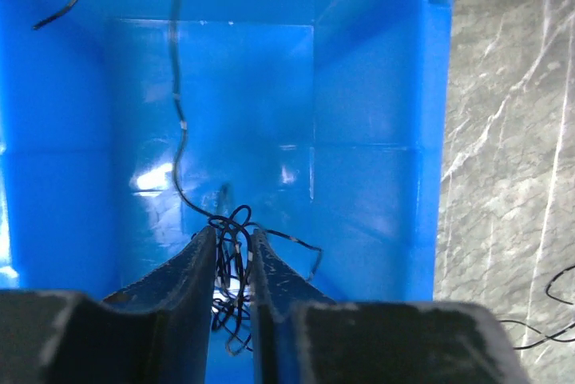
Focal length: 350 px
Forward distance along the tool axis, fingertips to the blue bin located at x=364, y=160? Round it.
In the pointing direction, the distance still to close between the jaws and the blue bin located at x=364, y=160 is 3 cm.
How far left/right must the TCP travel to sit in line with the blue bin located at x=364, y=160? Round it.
Laterally, the blue bin located at x=364, y=160 lies away from the gripper tips by 6 cm right.
